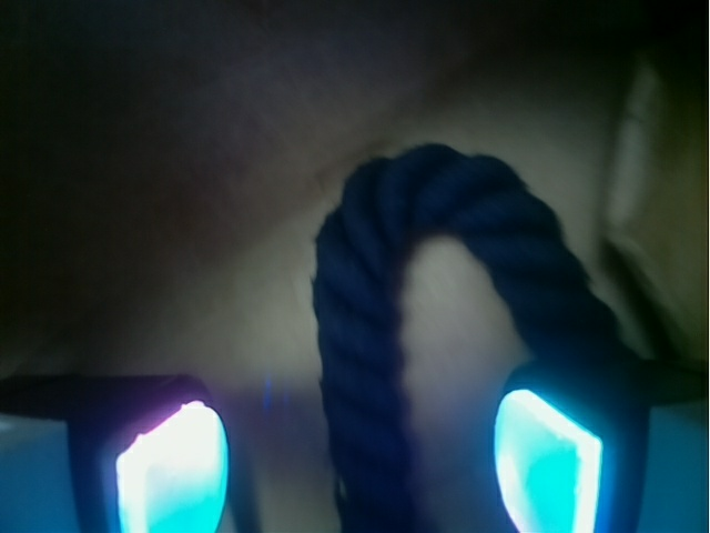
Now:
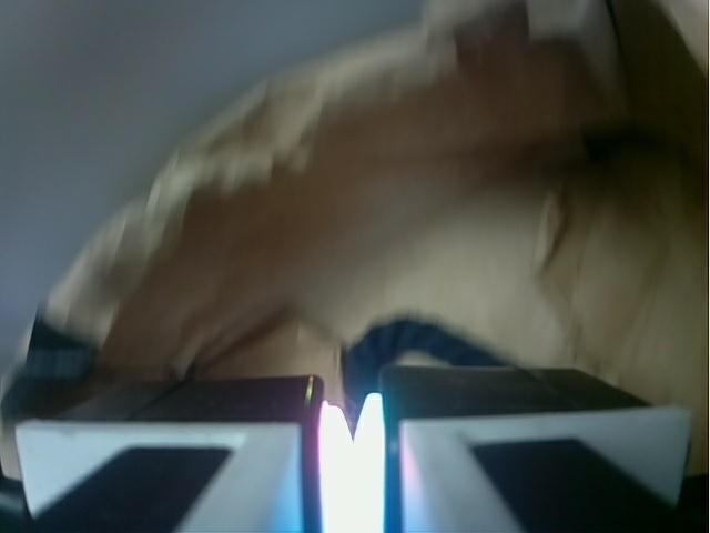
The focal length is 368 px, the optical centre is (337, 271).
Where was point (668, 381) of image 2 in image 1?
out of view
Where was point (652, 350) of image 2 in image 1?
out of view
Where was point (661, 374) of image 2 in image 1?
out of view
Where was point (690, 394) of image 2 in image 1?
out of view
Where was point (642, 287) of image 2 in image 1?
out of view
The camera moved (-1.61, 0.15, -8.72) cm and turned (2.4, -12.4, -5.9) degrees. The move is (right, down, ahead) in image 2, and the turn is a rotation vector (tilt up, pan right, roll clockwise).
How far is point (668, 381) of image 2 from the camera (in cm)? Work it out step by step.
Match in image 1: out of view, so can't triangulate
Depth by eye ≈ 12.5 cm
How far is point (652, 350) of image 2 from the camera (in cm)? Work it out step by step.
Match in image 1: out of view, so can't triangulate
Depth by eye ≈ 12.9 cm
